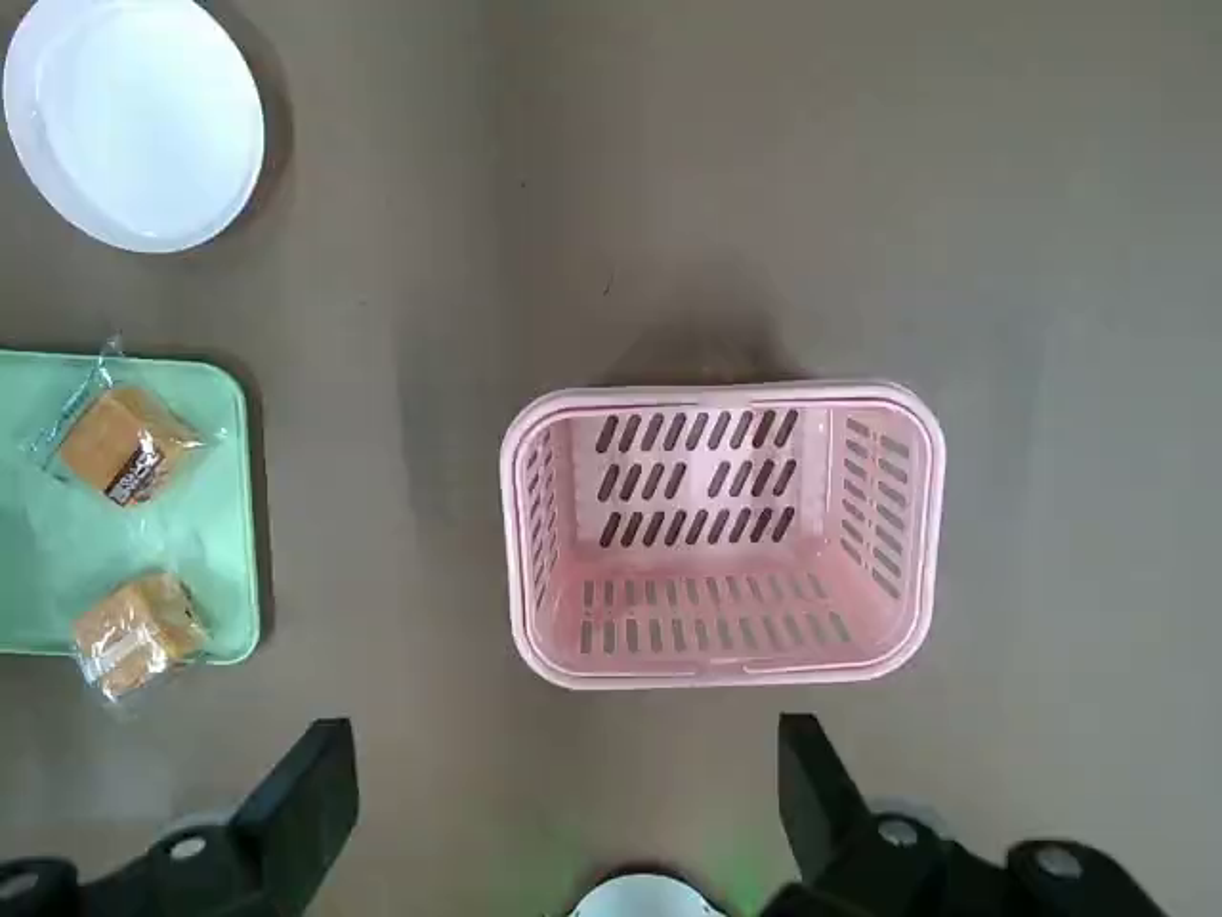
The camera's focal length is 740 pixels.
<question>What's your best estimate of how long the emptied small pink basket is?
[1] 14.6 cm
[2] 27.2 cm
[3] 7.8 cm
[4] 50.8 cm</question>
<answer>2</answer>
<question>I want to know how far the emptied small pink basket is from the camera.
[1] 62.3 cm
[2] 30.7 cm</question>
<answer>1</answer>
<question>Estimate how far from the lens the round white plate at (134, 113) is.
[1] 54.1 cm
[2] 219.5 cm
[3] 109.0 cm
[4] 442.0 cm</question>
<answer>1</answer>
